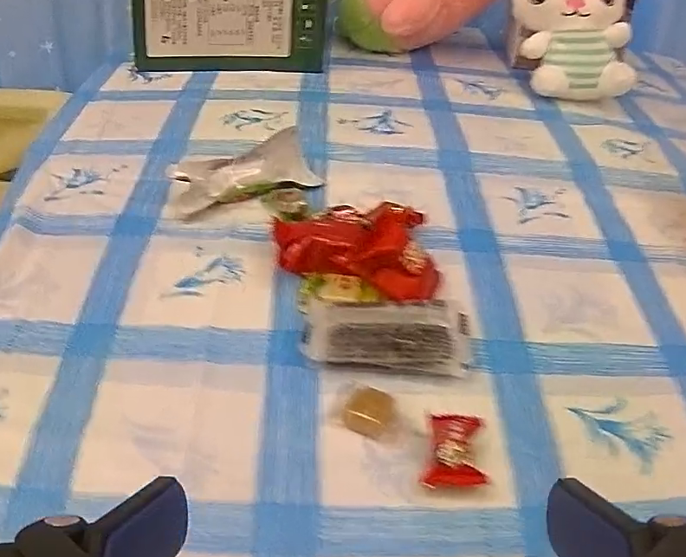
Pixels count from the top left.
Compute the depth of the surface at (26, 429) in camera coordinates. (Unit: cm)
Around 29.1 cm.
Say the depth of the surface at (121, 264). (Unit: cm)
Around 39.6 cm.
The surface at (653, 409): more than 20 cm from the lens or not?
Yes.
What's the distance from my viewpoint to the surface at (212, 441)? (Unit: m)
Around 0.297 m.
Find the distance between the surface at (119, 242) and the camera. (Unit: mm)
Around 414 mm.
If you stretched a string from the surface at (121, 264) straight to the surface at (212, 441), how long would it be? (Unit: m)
Around 0.153 m.
